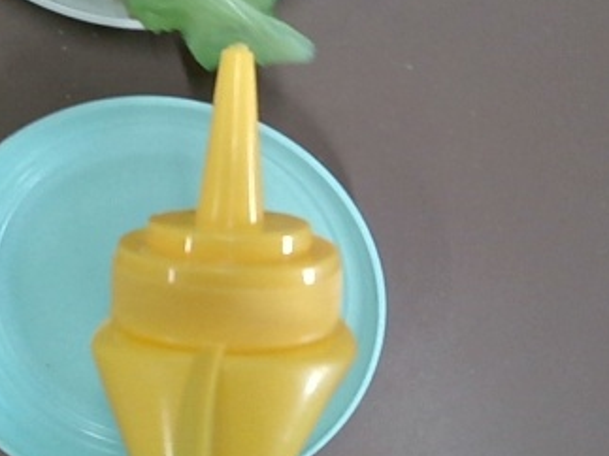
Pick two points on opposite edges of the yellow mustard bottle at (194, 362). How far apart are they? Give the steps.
Actual size: about 4.2 cm
Edges: (97, 362), (351, 362)
Size in pixels = 351 - 97 = 254 px
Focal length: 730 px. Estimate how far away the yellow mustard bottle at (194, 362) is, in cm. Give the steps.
Distance = focal length * actual size / size in pixels = 730 * 4.2 / 254 = 12.1 cm
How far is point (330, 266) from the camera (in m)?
0.125
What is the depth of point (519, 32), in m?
0.306
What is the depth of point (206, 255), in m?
0.118
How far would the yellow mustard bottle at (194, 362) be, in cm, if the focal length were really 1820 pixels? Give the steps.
Distance = focal length * actual size / size in pixels = 1820 * 4.2 / 254 = 30.1 cm
